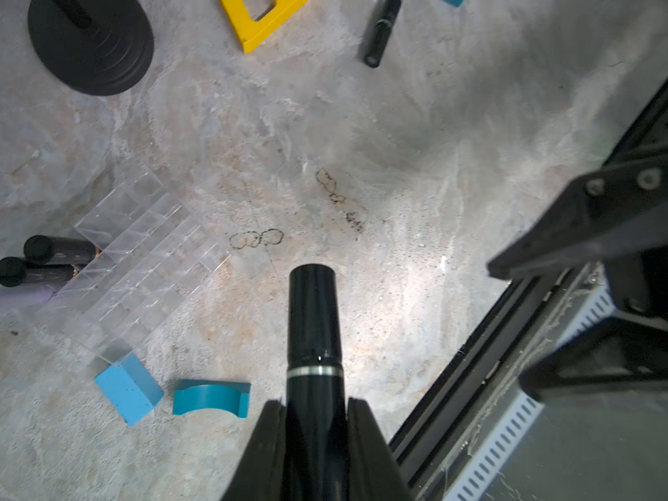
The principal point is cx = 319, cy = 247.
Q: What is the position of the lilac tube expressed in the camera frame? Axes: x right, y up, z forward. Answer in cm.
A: -22.2, -2.8, 19.9
